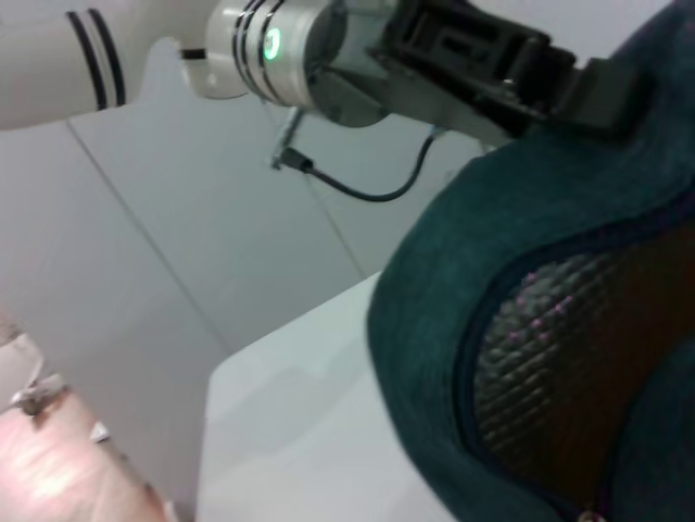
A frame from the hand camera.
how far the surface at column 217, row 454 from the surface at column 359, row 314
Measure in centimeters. About 17.5 centimeters, straight-line.
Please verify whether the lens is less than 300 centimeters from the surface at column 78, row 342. Yep
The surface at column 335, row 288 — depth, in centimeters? Close to 155.0 centimeters.
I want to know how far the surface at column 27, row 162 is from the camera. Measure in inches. I'd say 56.0 inches.
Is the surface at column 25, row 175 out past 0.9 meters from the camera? Yep
